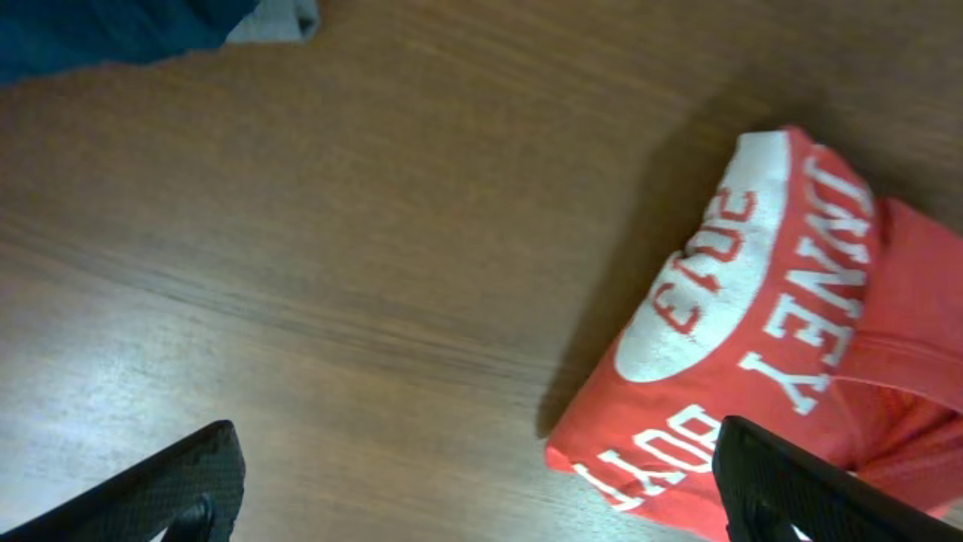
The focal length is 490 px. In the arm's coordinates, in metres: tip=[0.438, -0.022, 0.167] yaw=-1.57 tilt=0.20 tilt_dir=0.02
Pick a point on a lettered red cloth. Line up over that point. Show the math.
Lettered red cloth: at (793, 330)
Where the gripper would land: (483, 251)
Offset right in the image ≈ 0.142 m
Offset up in the image ≈ -0.024 m
Image right, in the arm's axes = (cos(yaw), sin(yaw)) = (cos(-1.57), sin(-1.57)) = (0.001, -1.000)
Image up, in the arm's axes = (-sin(yaw), cos(yaw)) = (1.000, 0.001)
Move = offset right × image right + offset up × image up = 0.142 × (0.001, -1.000) + (-0.024) × (1.000, 0.001) = (-0.024, -0.142) m
New position = tip + move = (0.438, -0.022) + (-0.024, -0.142) = (0.414, -0.164) m
Length of the move = √((-0.024)² + (-0.142)²) = 0.144 m
Already lined up (within 0.02 m)? 0.144 ≥ 0.02, so no
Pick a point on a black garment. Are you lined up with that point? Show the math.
Black garment: at (62, 35)
Where the gripper would land: (483, 251)
Offset right in the image ≈ -0.152 m
Offset up in the image ≈ 0.094 m
Image right, in the arm's axes = (cos(yaw), sin(yaw)) = (cos(-1.57), sin(-1.57)) = (0.001, -1.000)
Image up, in the arm's axes = (-sin(yaw), cos(yaw)) = (1.000, 0.001)
Move = offset right × image right + offset up × image up = -0.152 × (0.001, -1.000) + 0.094 × (1.000, 0.001) = (0.094, 0.152) m
New position = tip + move = (0.438, -0.022) + (0.094, 0.152) = (0.532, 0.130) m
Length of the move = √(0.094² + 0.152²) = 0.179 m
Lined up (within 0.02 m)? 0.179 ≥ 0.02, so no
